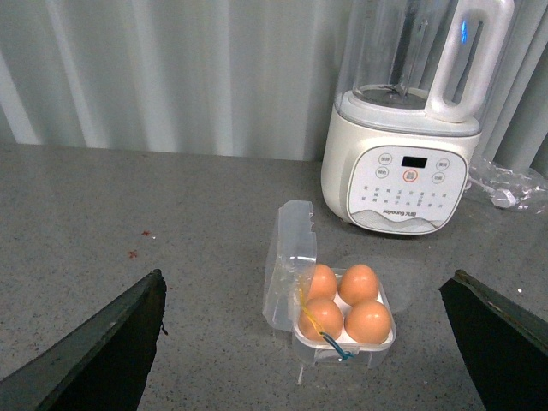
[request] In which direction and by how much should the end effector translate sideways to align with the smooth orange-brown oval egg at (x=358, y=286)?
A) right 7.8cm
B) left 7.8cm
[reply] A
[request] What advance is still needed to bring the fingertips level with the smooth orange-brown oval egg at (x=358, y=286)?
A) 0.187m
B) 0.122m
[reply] A
